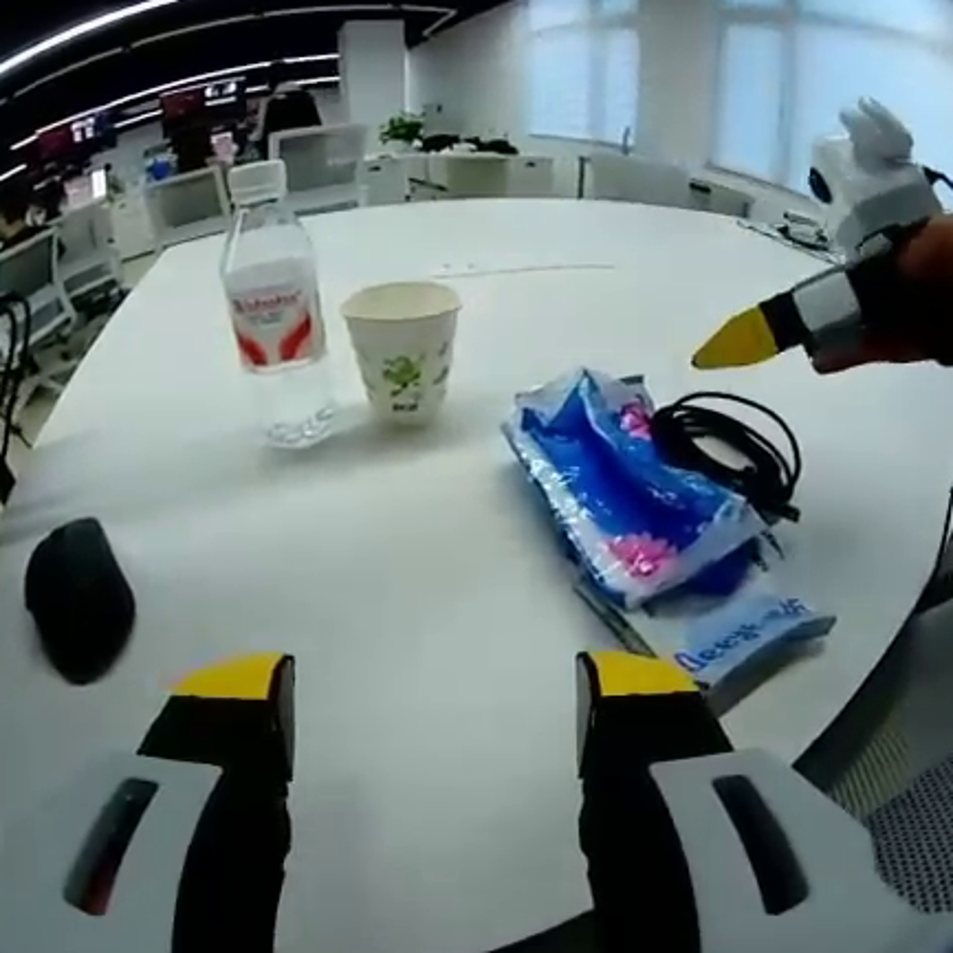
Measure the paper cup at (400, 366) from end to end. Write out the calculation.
Real size ≈ 9.5 cm
Edges: (400, 282), (400, 423)
Size in pixels = 423 − 282 = 141 px
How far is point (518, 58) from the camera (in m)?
3.303
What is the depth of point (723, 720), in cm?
14.5
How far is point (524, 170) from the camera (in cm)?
296.8
